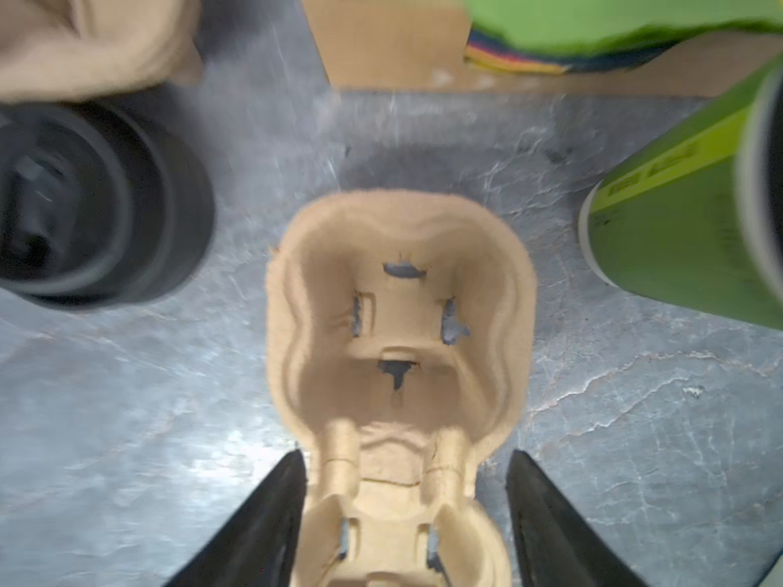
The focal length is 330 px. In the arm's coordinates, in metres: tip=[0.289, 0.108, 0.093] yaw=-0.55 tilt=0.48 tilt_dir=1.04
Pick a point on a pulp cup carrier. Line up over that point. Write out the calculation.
Pulp cup carrier: pixel (398, 314)
Spot straight below the gripper: (403, 405)
Gap right in the picture: about -0.003 m
Gap up in the picture: about 0.035 m
Picture right, in the arm's axes = (cos(yaw), sin(yaw)) = (cos(-0.55), sin(-0.55)) = (0.853, -0.523)
Picture up, in the arm's axes = (-sin(yaw), cos(yaw)) = (0.523, 0.853)
Move = gap right * picture right + gap up * picture up = -0.003 * (0.853, -0.523) + 0.035 * (0.523, 0.853) = (0.016, 0.031) m
Target = tip + move = (0.289, 0.108) + (0.016, 0.031) = (0.305, 0.139) m
Length of the move = sqrt(0.016^2 + 0.031^2) = 0.035 m
Lined up already (within 0.02 m)? 0.035 >= 0.02, so no
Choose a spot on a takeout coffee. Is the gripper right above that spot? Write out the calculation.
Takeout coffee: pixel (683, 243)
Spot straight below the gripper: (403, 405)
Gap right in the picture: about 0.088 m
Gap up in the picture: about 0.061 m
Picture right, in the arm's axes = (cos(yaw), sin(yaw)) = (cos(-0.55), sin(-0.55)) = (0.853, -0.523)
Picture up, in the arm's axes = (-sin(yaw), cos(yaw)) = (0.523, 0.853)
Move = gap right * picture right + gap up * picture up = 0.088 * (0.853, -0.523) + 0.061 * (0.523, 0.853) = (0.107, 0.006) m
Target = tip + move = (0.289, 0.108) + (0.107, 0.006) = (0.396, 0.114) m
Length of the move = sqrt(0.107^2 + 0.006^2) = 0.107 m
Lined up (within 0.02 m)? 0.107 >= 0.02, so no
